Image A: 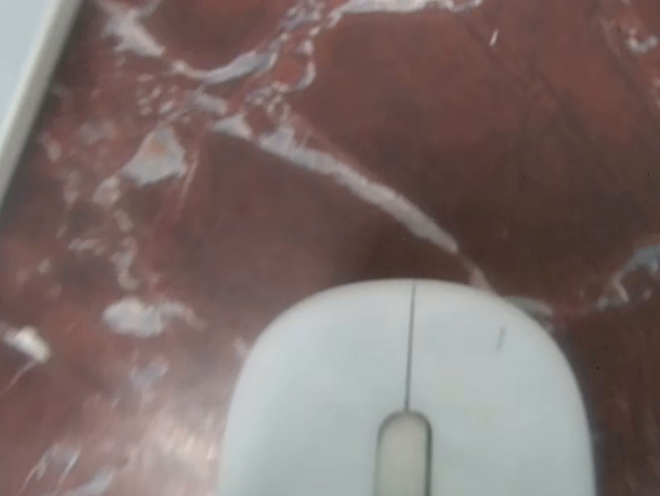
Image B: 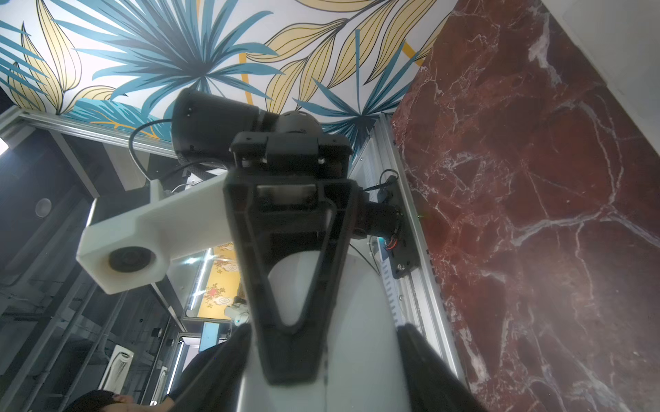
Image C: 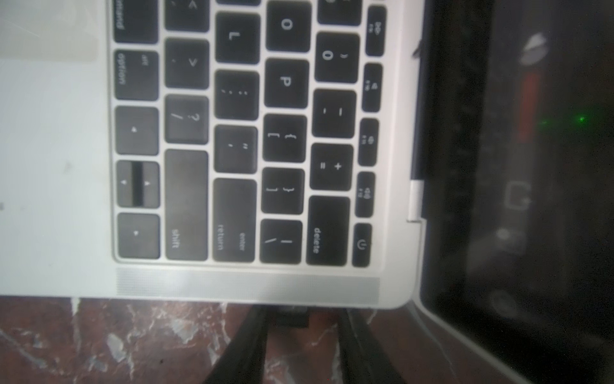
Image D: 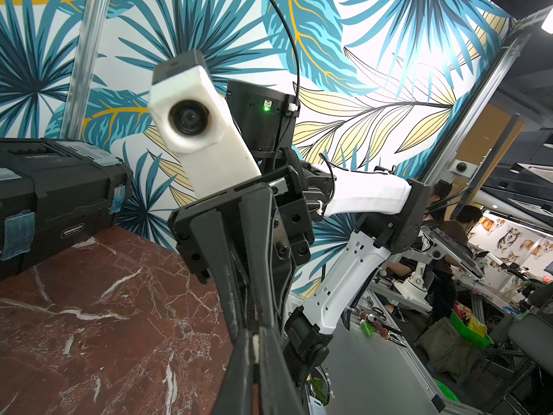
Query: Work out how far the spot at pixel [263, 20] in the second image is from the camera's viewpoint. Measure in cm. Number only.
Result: 47.7
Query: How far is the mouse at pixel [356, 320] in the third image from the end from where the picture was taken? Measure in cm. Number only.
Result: 8.4
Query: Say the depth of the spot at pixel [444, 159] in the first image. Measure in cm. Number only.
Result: 10.3
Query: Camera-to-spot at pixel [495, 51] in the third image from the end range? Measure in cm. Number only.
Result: 31.7
